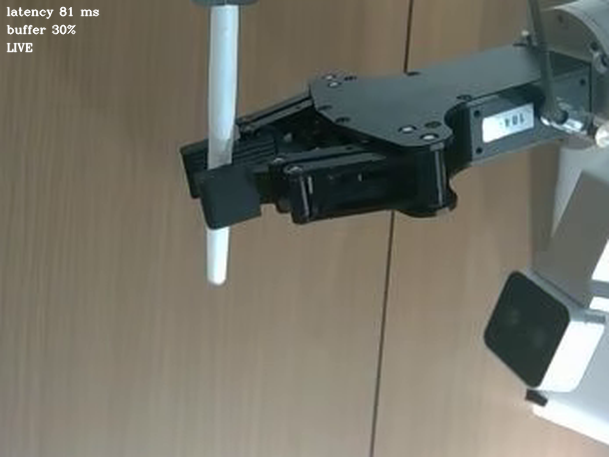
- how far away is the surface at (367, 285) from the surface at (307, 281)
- 9.2 centimetres.
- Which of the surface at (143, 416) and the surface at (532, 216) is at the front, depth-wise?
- The surface at (143, 416).
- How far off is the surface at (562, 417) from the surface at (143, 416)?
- 67.0 centimetres.
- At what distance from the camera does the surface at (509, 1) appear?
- 90.4 centimetres.
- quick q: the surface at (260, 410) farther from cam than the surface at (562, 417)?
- No.
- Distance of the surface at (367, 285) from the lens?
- 78.5 centimetres.
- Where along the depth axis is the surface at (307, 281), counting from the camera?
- 72.1 centimetres.
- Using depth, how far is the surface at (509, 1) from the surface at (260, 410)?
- 61.1 centimetres.
